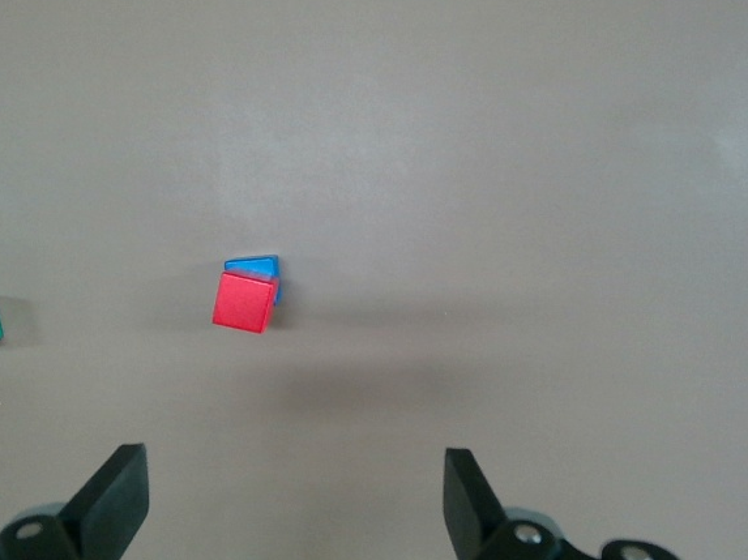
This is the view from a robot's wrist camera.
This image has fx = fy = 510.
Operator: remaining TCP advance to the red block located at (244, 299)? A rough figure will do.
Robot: Approximately 30 cm
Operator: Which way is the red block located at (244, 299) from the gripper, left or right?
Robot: Left
